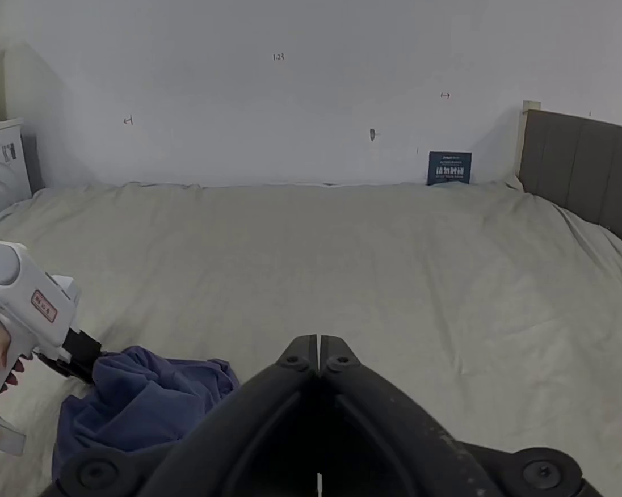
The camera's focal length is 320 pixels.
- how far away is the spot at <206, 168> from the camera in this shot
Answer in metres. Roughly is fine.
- Its depth is about 1.18 metres.
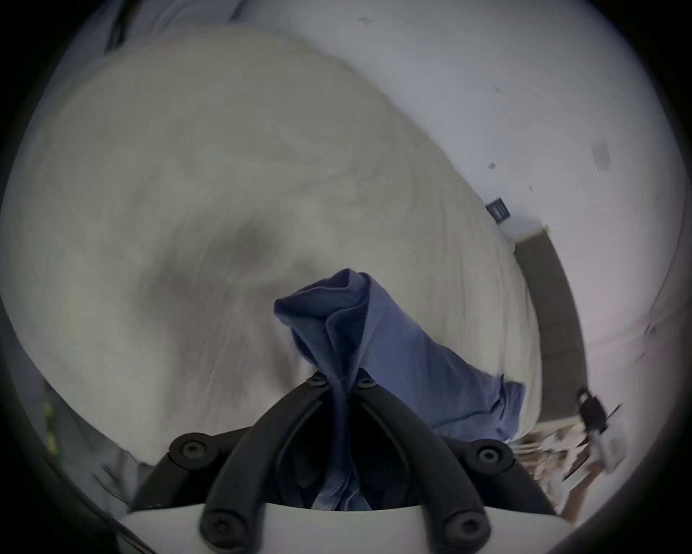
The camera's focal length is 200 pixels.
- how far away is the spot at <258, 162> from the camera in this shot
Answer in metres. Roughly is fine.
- Its depth is about 0.18 metres.
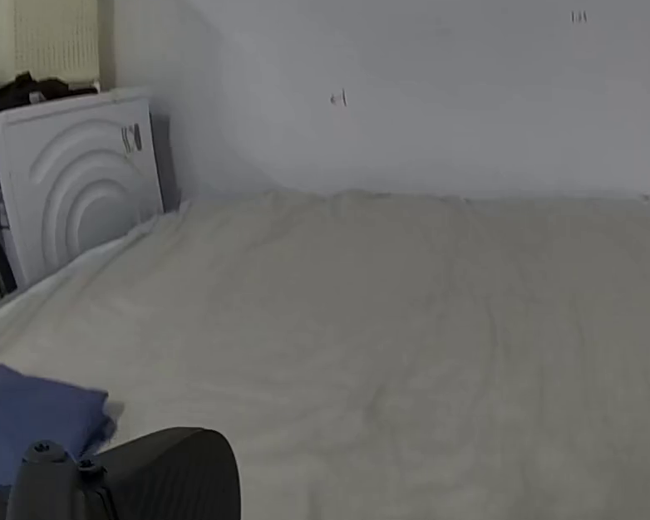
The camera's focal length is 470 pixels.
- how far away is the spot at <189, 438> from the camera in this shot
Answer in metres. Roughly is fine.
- Its depth is about 0.09 metres.
